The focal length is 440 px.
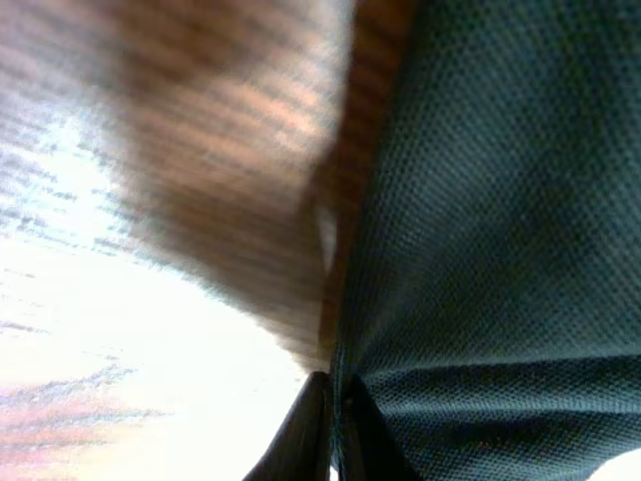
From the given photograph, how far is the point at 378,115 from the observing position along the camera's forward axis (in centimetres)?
6.5

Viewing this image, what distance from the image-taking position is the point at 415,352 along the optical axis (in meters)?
0.092

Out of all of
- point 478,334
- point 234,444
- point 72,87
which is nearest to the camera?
point 72,87

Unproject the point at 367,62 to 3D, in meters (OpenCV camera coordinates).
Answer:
(0.007, -0.025, 0.060)

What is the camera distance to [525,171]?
73 mm

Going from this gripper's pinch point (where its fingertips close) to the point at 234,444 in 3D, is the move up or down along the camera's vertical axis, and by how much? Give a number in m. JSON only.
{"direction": "down", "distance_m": 0.020}

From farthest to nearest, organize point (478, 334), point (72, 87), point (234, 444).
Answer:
point (234, 444), point (478, 334), point (72, 87)

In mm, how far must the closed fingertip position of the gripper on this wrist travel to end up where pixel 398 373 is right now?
16

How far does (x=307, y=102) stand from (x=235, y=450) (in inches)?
3.82

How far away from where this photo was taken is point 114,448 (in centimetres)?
11.0

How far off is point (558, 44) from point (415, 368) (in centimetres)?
6.8

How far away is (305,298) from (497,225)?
39mm

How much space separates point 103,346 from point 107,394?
16 mm

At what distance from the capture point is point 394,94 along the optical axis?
2.46 inches

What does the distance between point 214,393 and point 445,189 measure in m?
0.070

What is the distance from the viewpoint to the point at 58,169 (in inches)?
2.51

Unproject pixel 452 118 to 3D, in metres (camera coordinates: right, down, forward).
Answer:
(0.020, -0.019, 0.065)

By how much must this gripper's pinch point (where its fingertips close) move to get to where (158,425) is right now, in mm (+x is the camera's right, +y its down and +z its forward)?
(-42, 11, 11)

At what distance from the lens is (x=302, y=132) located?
0.213 feet

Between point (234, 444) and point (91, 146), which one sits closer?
point (91, 146)

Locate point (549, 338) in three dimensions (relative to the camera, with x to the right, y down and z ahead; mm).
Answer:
(48, 21, 88)

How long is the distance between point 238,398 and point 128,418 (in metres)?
0.026

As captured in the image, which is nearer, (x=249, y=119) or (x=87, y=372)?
(x=249, y=119)

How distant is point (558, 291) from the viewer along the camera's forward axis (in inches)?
3.27

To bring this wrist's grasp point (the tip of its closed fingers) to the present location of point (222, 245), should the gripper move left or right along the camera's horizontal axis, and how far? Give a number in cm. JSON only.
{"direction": "left", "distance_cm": 2.0}

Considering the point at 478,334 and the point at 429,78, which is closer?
the point at 429,78

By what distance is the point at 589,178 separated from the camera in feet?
0.232
